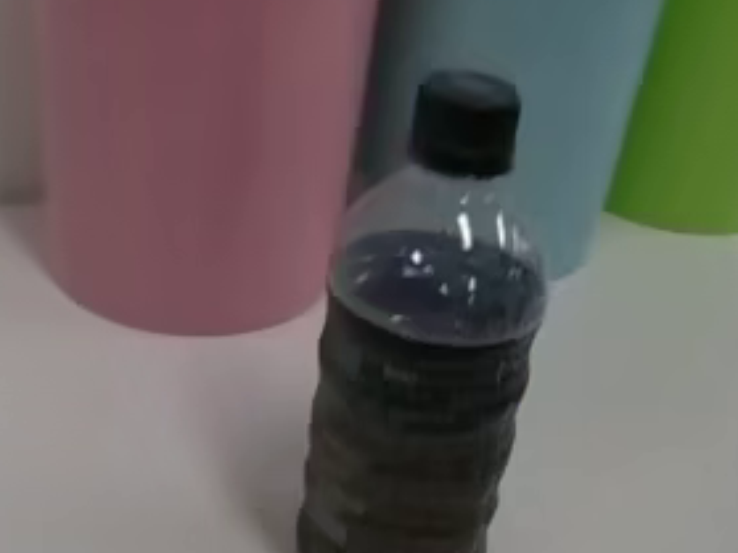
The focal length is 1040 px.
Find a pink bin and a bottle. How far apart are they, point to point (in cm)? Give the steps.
Pink bin: at (210, 6), depth ≈ 41.8 cm
Bottle: at (435, 313), depth ≈ 29.8 cm
Gap across the image ≈ 15.3 cm
Depth gap = 41.8 - 29.8 = 12.0 cm
Total distance = √(gap across the image² + depth gap²) = √(15.3² + 12.0²) = 19.4 cm
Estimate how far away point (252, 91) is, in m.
0.444
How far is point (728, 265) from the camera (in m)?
0.652
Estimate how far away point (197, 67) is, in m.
0.432
